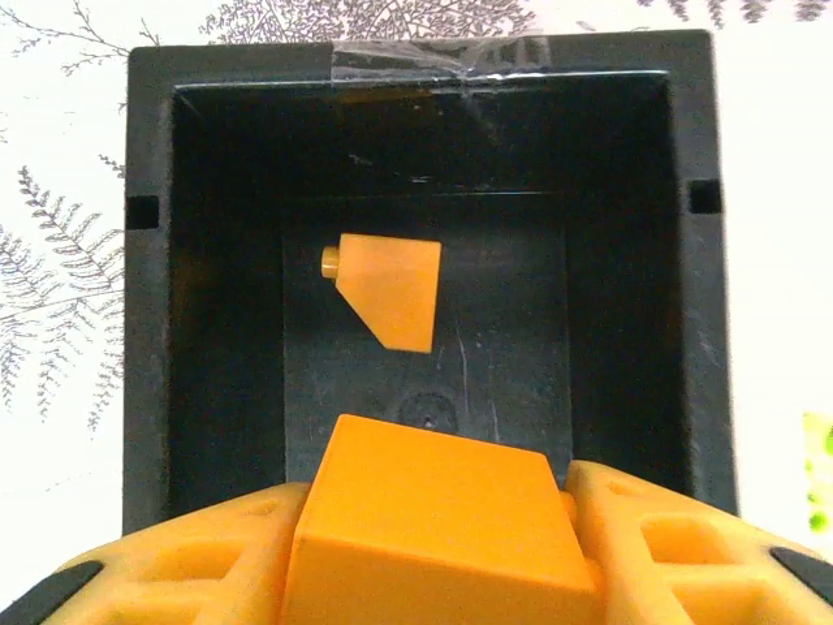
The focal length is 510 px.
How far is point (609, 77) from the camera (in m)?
0.10
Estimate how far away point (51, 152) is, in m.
0.18
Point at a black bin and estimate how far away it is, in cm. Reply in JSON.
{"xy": [553, 156], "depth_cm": 14.1}
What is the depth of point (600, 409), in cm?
14.4
